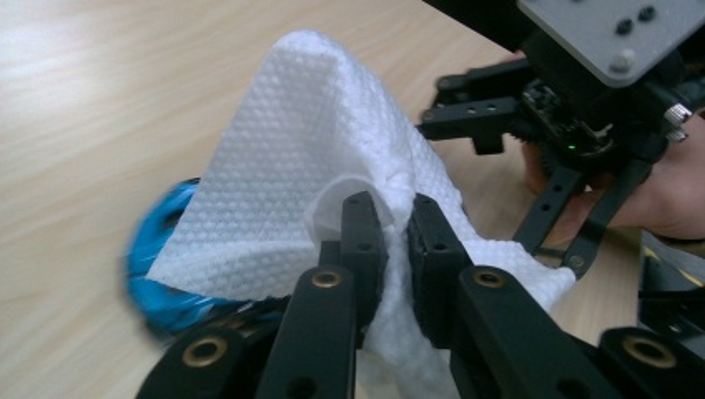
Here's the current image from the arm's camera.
Work out how far the surface at [150, 183] is from the camera's viewpoint. Tell me briefly.
Answer:
Estimated at 0.180 m.
Determine whether the surface at [210, 59] is positioned at a distance of less than 0.4 m from the camera.
Answer:
Yes
Compare the depth of the surface at [64, 97] and the surface at [251, 152]; which is closer to the camera? Answer in a sentence.
Answer:
I'd say the surface at [251, 152].
Please compute the straight-line distance between the surface at [210, 59] and the surface at [150, 183]. Answer in a sentence.
Answer:
It comes to 0.114 m.
What's the depth of the surface at [602, 175] in this frame? Answer in a sentence.
Answer:
That's 0.164 m.
Estimate the camera's range to the surface at [19, 88]. Tell me briefly.
Answer:
0.193 m.
What is the depth value of the surface at [507, 206]? Answer in a sentence.
Answer:
That's 0.243 m.
